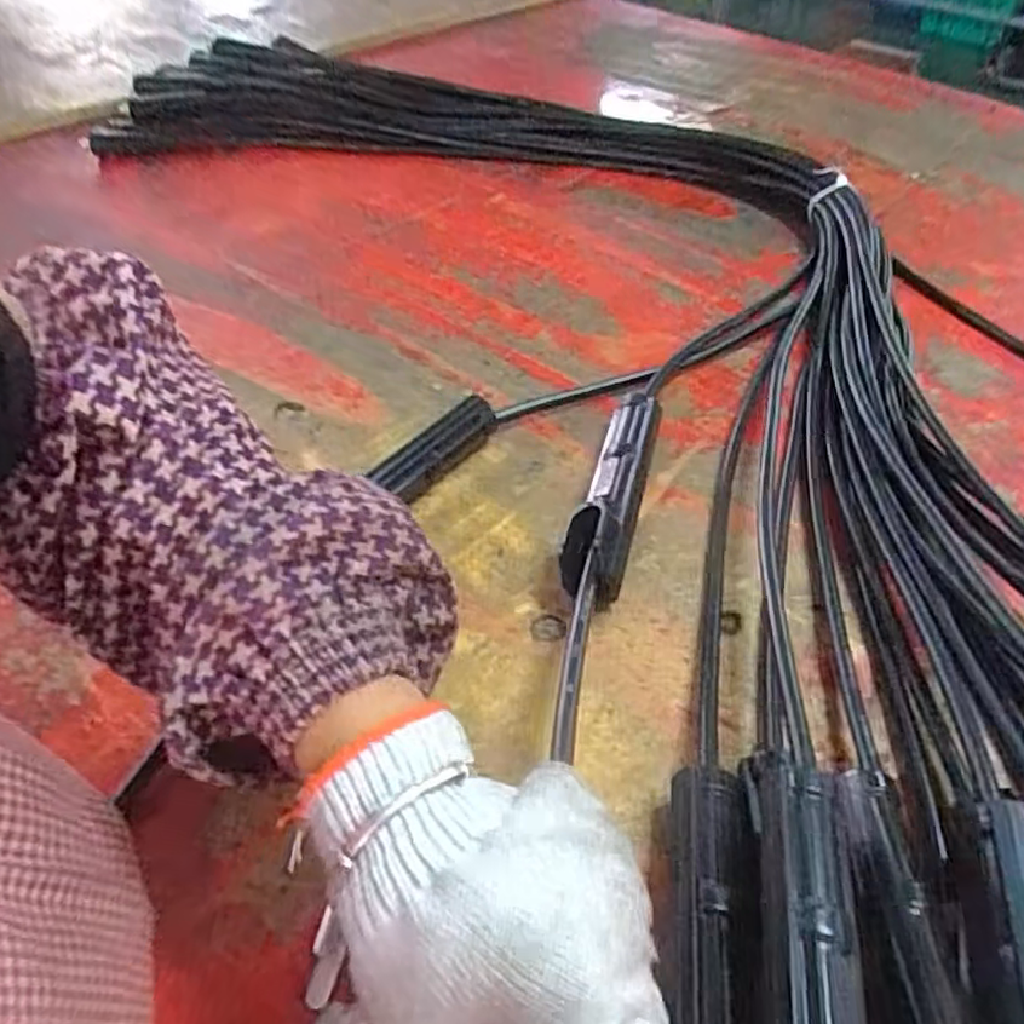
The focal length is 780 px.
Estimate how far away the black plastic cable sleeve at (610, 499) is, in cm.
44.4
